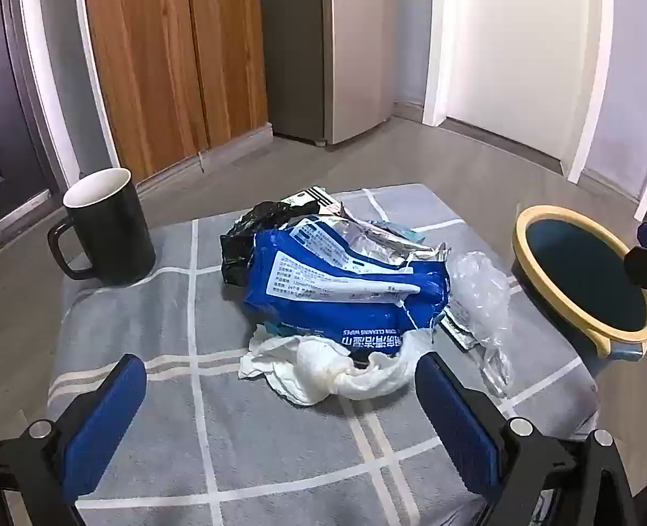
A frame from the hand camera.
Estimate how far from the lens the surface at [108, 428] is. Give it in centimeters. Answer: Close to 7.1 cm.
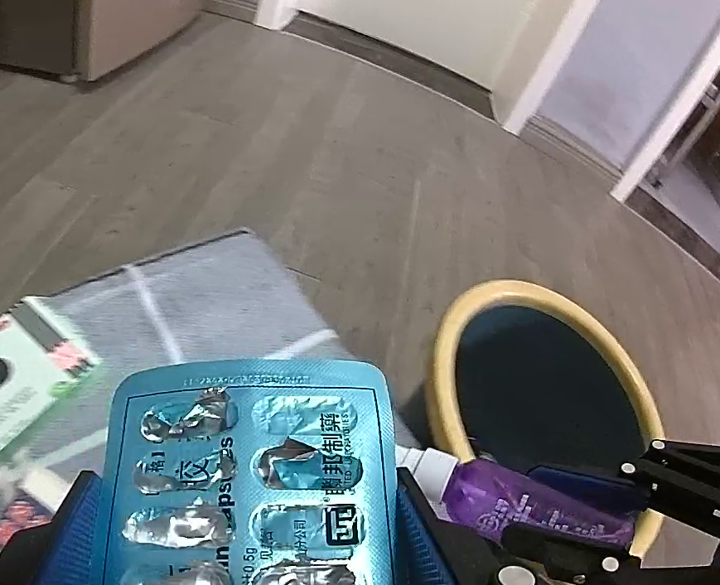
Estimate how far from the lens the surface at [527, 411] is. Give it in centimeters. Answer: Close to 53.8 cm.
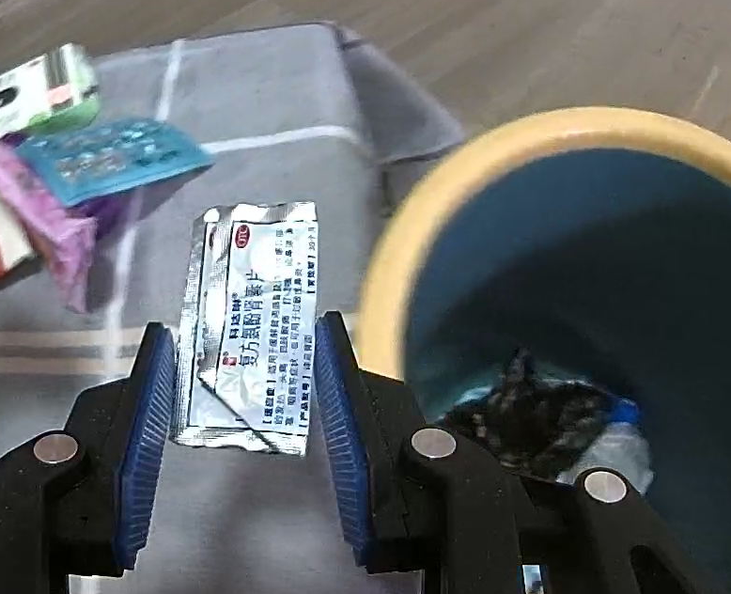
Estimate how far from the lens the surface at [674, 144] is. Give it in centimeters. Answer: Close to 26.9 cm.
